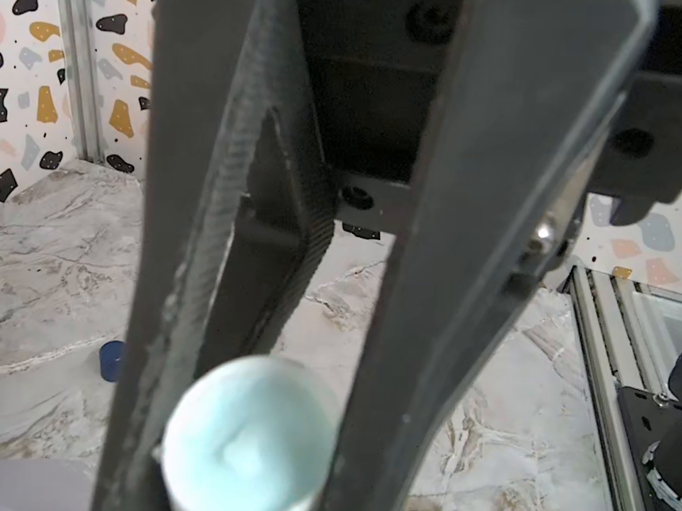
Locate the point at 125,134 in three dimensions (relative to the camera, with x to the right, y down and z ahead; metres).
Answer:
(-0.334, -0.174, 0.793)

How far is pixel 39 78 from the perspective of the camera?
68.0 cm

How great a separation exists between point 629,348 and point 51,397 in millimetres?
592

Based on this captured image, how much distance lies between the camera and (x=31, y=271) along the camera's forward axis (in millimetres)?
548

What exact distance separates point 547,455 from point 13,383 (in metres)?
0.465

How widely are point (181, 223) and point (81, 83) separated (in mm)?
793

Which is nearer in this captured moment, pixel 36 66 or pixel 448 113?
pixel 448 113

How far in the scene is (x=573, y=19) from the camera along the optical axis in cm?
6.3

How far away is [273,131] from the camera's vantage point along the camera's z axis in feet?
0.284

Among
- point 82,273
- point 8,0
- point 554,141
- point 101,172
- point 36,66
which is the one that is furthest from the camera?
point 101,172

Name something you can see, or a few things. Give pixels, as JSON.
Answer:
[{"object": "small dark blue cap", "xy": [109, 359]}, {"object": "white glue stick", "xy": [246, 466]}]

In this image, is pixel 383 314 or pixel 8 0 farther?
pixel 8 0

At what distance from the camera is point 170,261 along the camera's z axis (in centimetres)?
7.1

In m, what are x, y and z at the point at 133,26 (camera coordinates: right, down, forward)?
(-0.289, -0.295, 0.709)

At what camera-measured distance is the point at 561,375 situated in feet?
1.858

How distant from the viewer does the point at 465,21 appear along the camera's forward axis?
0.219 feet

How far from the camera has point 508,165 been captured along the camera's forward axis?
0.064 meters

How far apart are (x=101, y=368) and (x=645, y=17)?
489 millimetres
